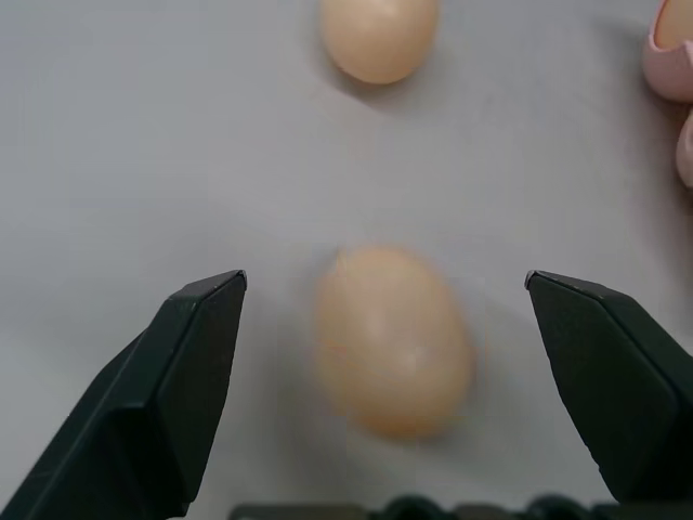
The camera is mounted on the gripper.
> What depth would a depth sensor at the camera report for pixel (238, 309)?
9.2 cm.
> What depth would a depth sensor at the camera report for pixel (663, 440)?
6.1 cm.
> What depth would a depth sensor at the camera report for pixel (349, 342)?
10.2 cm.
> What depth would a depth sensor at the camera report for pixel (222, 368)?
8.3 cm.
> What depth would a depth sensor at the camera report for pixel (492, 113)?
15.4 cm.
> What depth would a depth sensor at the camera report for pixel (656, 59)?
15.5 cm.
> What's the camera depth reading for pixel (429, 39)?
13.5 cm.
